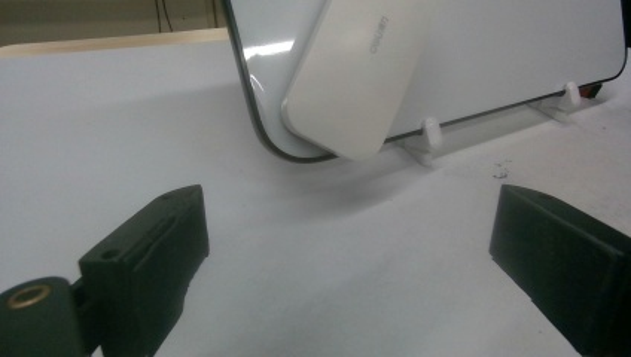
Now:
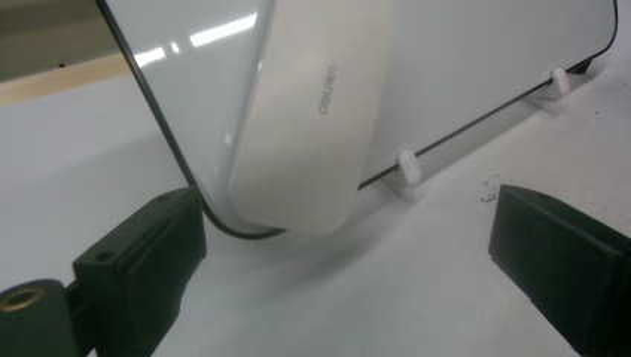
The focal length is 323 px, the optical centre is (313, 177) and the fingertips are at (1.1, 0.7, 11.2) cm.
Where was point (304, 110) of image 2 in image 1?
[357, 47]
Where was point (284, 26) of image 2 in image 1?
out of view
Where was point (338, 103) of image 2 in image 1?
[386, 46]
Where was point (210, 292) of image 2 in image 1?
[244, 207]
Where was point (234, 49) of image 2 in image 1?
out of view
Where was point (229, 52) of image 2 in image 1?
out of view
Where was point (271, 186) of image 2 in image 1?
[320, 104]
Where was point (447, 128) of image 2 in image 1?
[469, 109]
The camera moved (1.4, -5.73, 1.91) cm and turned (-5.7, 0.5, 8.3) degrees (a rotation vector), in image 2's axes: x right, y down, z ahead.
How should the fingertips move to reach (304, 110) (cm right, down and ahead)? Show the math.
Match in image 1: (357, 47)
Lens distortion: small
Corrected for the turn = (357, 47) rotated by (5.7, -0.5, -8.3) degrees = (334, 3)
Parallax in y = 3 - 110 = -107 px
Pixels from centre = 3 - 177 = -174 px
Depth = (focal length * move down - pixels from centre * move ahead) / parallax = (323 * (-5.73) - (-174) * 1.91) / (-107) = (-1850.79 - (-332.34)) / (-107) = -1518.45 / (-107) = 14.2 cm
Right of the camera = (x - centre x) * depth / focal length = (304 - 313) * 14.2 / 323 = -0.4 cm
Down from the camera = (y - centre y) * depth / focal length = (110 - 177) * 14.2 / 323 = -2.9 cm
Offset = (right, down, depth) - fingertips = (-0.4, -2.9, 14.2) - (1.1, 0.7, 11.2) = (-1.5, -3.6, 3.0) cm
Between the fingers? no
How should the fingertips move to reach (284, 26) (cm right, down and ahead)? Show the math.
Match in image 1: out of view, so can't triangulate
Depth by eye ≈ 13.6 cm
Right of the camera = (x - centre x) * depth / focal length = (284 - 313) * 13.6 / 323 = -1.2 cm
Down from the camera = (y - centre y) * depth / focal length = (26 - 177) * 13.6 / 323 = -6.4 cm
Offset = (right, down, depth) - fingertips = (-1.2, -6.4, 13.6) - (1.1, 0.7, 11.2) = (-2.3, -7.1, 2.4) cm
Between the fingers? no
